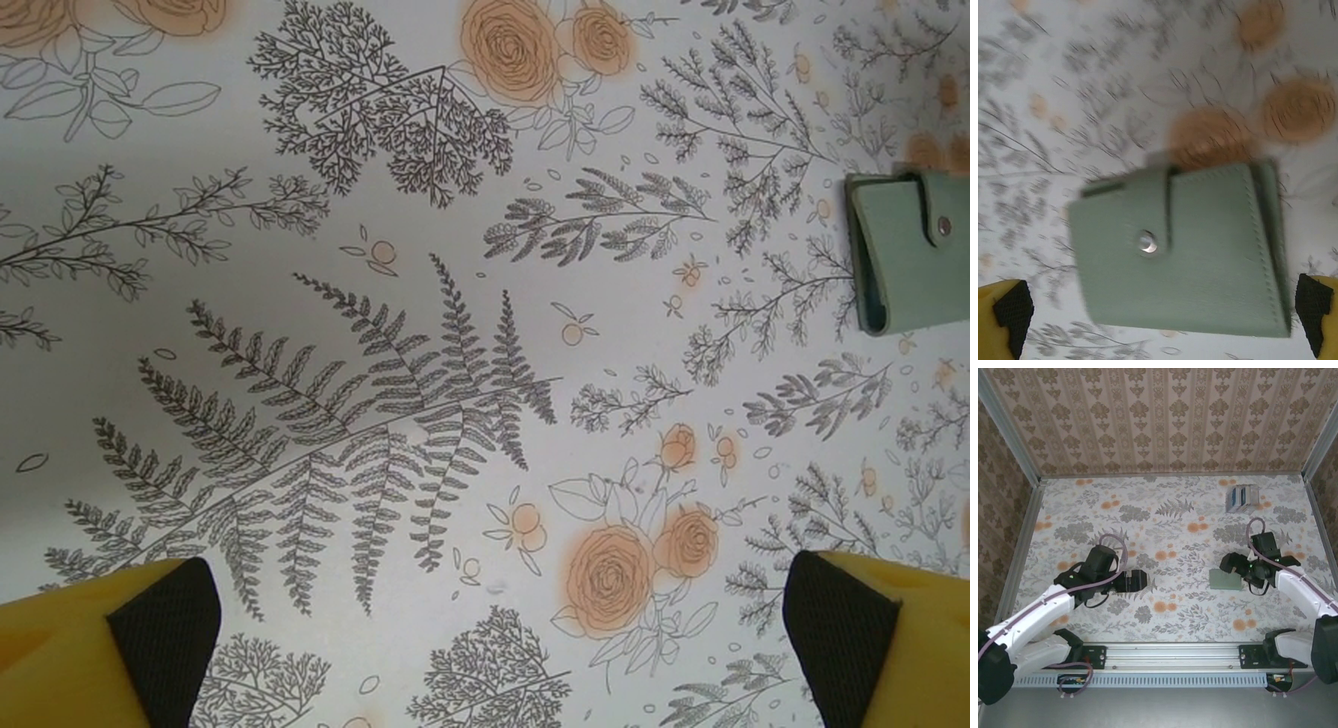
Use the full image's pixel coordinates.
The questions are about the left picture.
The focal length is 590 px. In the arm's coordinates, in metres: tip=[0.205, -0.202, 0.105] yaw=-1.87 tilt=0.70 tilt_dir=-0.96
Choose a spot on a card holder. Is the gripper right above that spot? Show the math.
Card holder: at (910, 251)
Going straight down, the gripper lands at: (354, 505)
Error right in the image ≈ 0.275 m
Error up in the image ≈ 0.106 m
Image right, in the arm's axes = (cos(yaw), sin(yaw)) = (cos(-1.87), sin(-1.87)) = (-0.295, -0.956)
Image up, in the arm's axes = (-sin(yaw), cos(yaw)) = (0.956, -0.295)
Move = error right × image right + error up × image up = 0.275 × (-0.295, -0.956) + 0.106 × (0.956, -0.295) = (0.020, -0.294) m
Goal = tip + move = (0.205, -0.202) + (0.020, -0.294) = (0.225, -0.496) m
Distance to move = √(0.020² + (-0.294)²) = 0.295 m
Lined up (within 0.02 m)? 0.295 ≥ 0.02, so no
